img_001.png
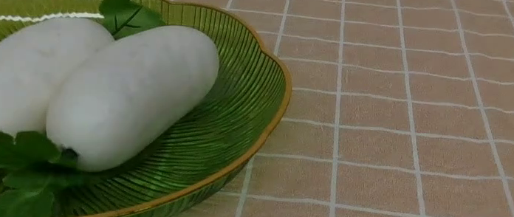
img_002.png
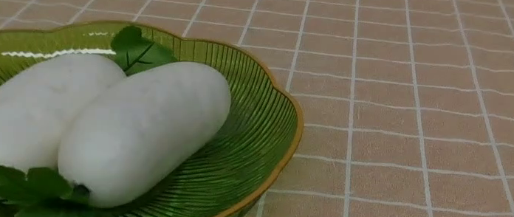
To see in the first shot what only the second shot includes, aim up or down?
Up
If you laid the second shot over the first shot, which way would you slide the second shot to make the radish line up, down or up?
Up
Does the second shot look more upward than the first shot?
Yes
